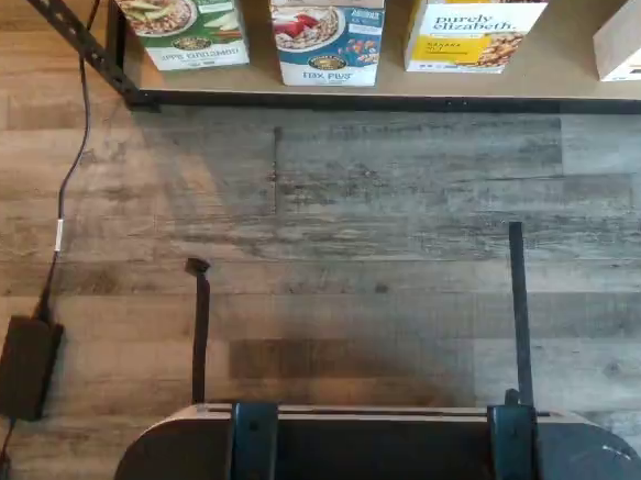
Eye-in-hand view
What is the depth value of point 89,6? ~1.023 m.
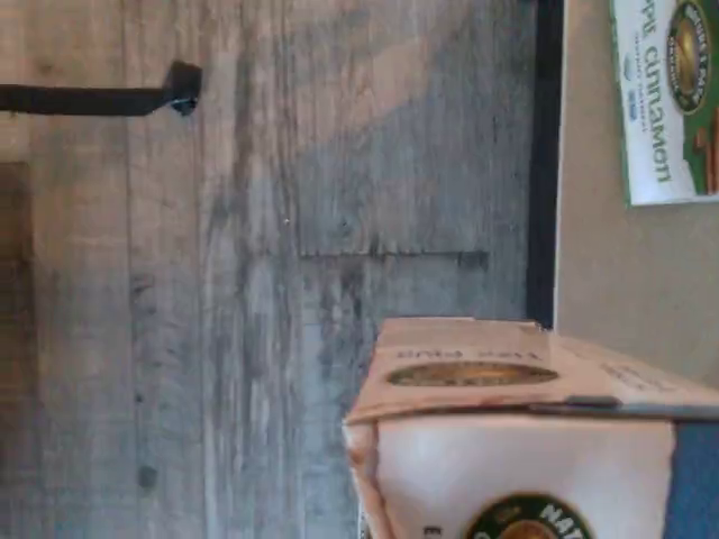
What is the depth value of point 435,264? ~0.472 m.
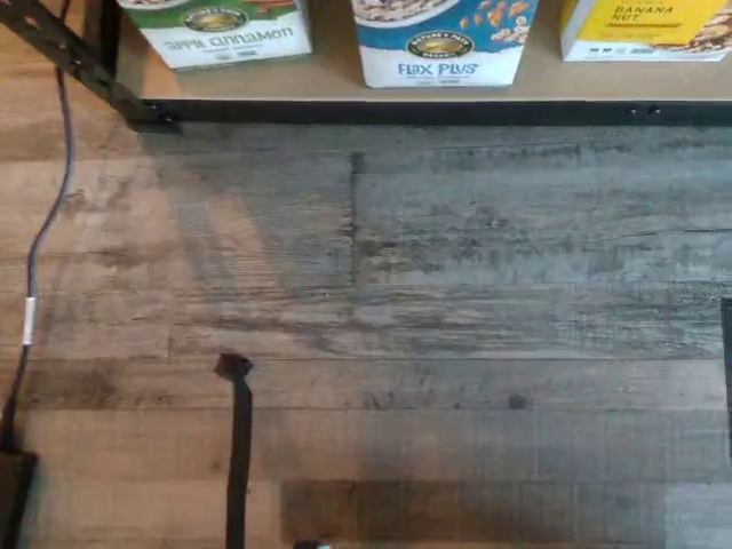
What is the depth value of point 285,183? ~0.680 m.
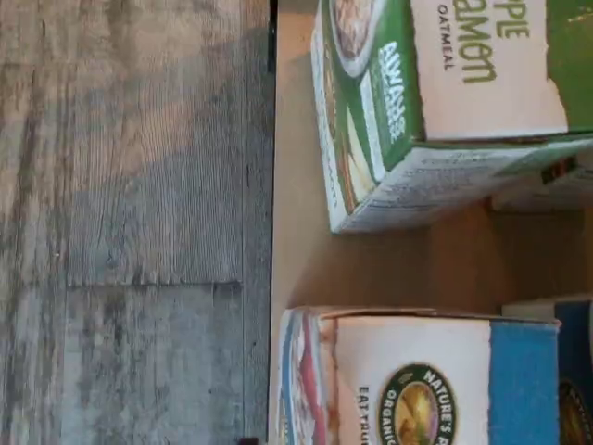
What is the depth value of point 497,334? ~0.154 m.
